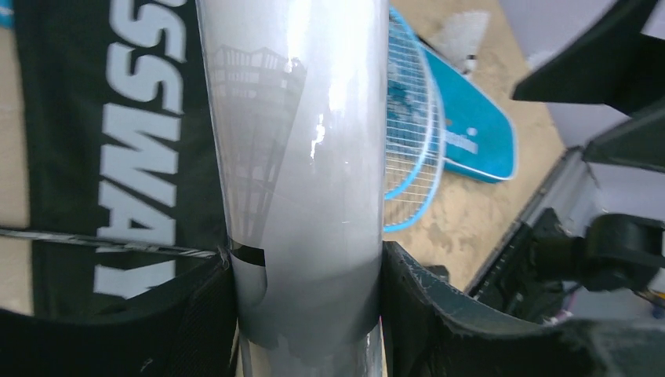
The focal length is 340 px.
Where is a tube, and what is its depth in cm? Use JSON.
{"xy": [296, 51], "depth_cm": 8.4}
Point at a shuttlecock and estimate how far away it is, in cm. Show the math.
Position in the image: (456, 41)
Opposite edges: (437, 33), (479, 45)
Apparent span = sqrt((479 - 437)**2 + (45 - 33)**2) = 44 px
Real span ~ 6.0 cm
Depth = focal length * real span / apparent span = 340 * 6.0 / 44 = 46.4 cm
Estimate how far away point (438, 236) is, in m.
0.413
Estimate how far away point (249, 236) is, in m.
0.103
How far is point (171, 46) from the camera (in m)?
0.260
